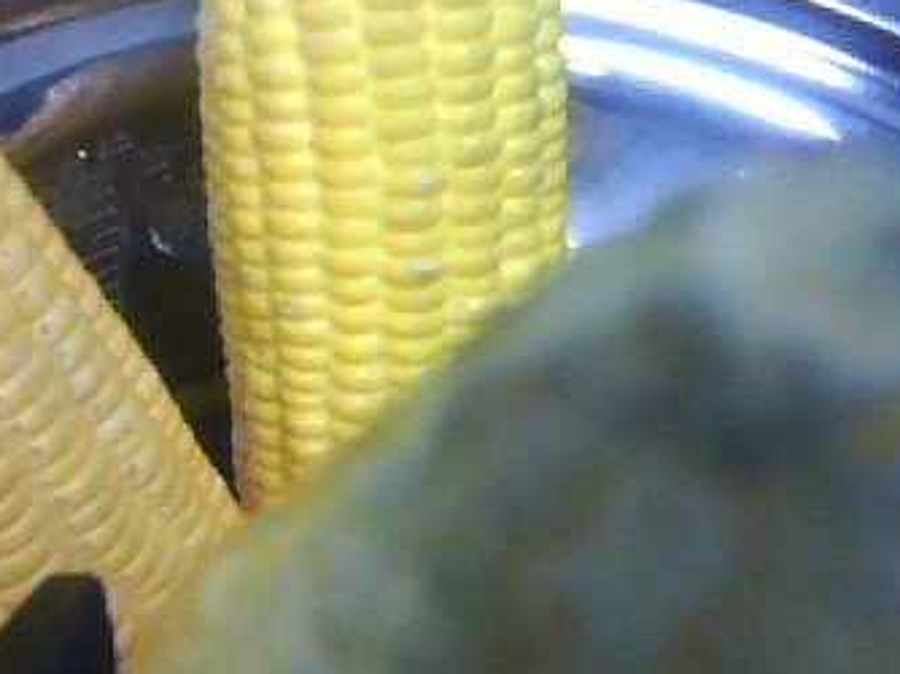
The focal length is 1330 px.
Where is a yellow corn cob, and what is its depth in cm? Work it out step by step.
Position in the image: (386, 95)
Opposite edges: (207, 119), (565, 111)
Size in pixels = √((565 − 207)² + (119 − 111)²) = 358 px
Real size ≈ 4.1 cm
Depth = focal length × real size ÷ size in pixels = 1330 × 4.1 ÷ 358 = 15.2 cm
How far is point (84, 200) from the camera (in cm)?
20.0
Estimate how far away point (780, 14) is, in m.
0.211
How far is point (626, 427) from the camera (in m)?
0.052
